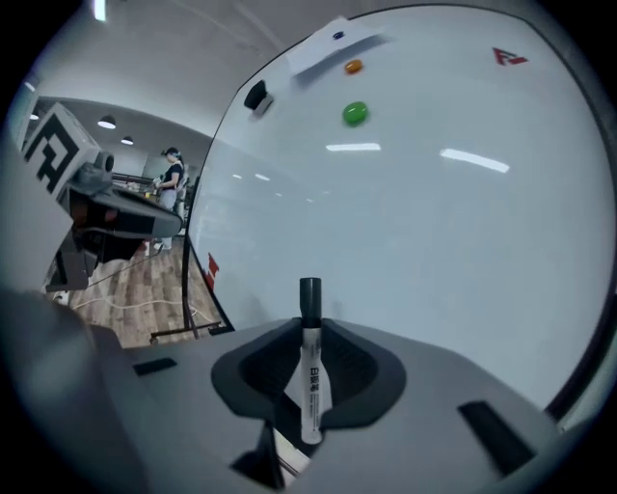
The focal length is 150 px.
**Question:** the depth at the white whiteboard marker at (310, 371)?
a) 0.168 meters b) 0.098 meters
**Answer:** b) 0.098 meters

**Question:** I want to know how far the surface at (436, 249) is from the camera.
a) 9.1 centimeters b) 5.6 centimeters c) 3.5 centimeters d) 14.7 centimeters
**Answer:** a) 9.1 centimeters

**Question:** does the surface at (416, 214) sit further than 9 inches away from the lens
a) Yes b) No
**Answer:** b) No

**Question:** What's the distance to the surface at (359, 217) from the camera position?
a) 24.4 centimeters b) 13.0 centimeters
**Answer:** b) 13.0 centimeters

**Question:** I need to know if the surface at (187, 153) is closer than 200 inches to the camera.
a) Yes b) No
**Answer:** a) Yes

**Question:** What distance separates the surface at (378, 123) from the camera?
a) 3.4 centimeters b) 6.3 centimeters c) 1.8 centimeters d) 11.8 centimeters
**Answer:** d) 11.8 centimeters

